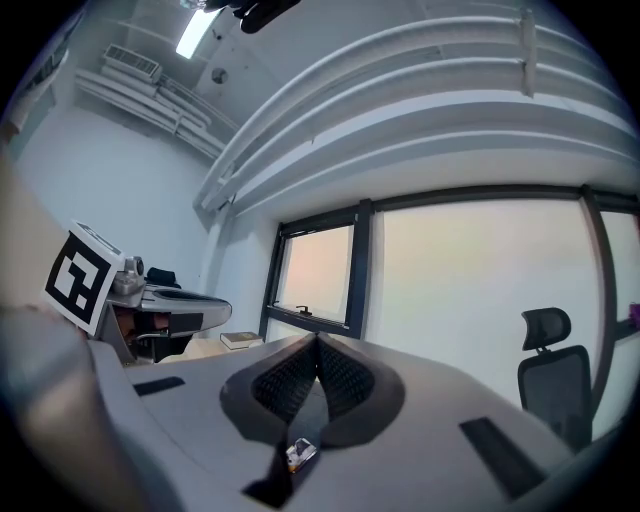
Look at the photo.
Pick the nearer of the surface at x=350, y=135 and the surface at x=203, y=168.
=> the surface at x=350, y=135
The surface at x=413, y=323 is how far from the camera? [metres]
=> approximately 0.70 m
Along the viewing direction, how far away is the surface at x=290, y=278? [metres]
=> approximately 1.33 m
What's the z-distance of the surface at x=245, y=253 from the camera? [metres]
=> approximately 1.31 m
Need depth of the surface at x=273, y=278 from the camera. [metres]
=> approximately 1.38 m
